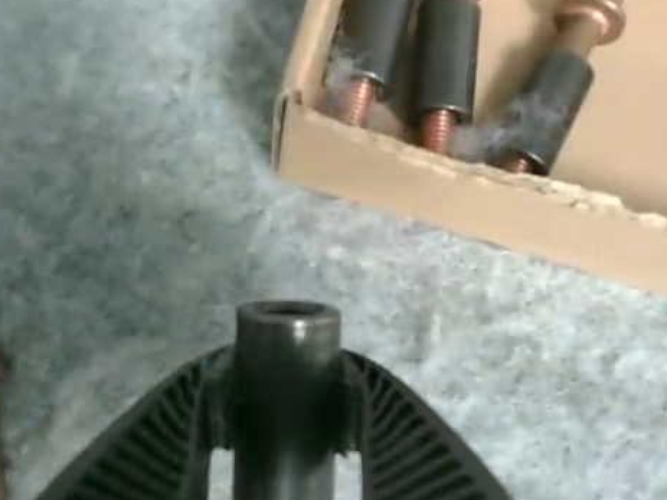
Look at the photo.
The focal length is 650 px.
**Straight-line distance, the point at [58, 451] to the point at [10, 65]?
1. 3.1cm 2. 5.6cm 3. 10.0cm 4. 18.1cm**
3. 10.0cm

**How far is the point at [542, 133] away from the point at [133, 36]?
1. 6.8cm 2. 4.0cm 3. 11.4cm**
3. 11.4cm

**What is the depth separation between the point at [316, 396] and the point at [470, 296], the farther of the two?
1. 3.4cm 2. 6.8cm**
2. 6.8cm

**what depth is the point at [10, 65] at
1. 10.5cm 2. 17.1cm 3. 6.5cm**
2. 17.1cm

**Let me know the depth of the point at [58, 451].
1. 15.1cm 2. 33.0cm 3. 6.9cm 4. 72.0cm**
1. 15.1cm

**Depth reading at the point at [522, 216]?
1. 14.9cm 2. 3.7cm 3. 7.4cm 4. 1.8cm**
1. 14.9cm

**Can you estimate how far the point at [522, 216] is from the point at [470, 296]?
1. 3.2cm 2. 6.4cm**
1. 3.2cm

